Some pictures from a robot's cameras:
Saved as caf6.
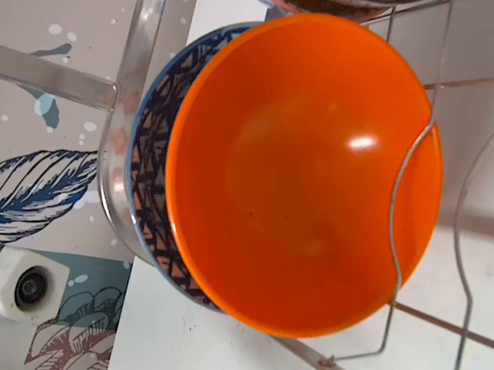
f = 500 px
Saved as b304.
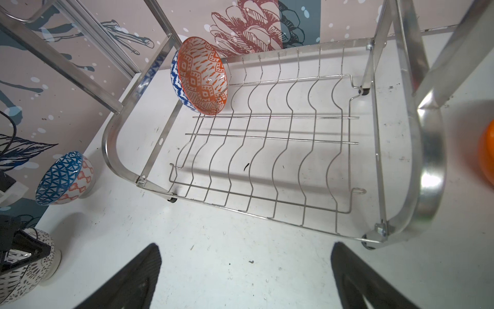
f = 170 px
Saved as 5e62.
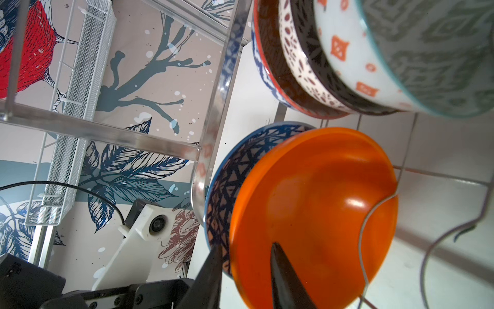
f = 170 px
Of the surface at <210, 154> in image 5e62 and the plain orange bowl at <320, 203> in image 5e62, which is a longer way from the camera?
The surface at <210, 154> in image 5e62.
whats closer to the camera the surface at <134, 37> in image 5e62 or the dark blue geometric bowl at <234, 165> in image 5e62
The dark blue geometric bowl at <234, 165> in image 5e62.
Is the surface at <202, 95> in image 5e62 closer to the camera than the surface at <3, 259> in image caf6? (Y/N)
N.
